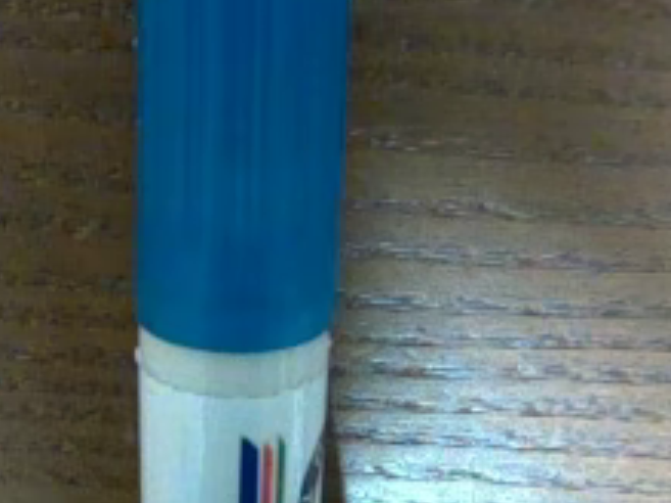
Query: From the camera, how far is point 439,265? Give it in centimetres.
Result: 8.8
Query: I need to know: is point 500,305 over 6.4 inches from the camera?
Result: No
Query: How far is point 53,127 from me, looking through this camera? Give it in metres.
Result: 0.079
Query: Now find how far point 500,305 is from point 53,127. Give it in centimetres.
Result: 4.1
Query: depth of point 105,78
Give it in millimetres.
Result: 79
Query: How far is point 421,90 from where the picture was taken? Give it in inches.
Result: 3.3
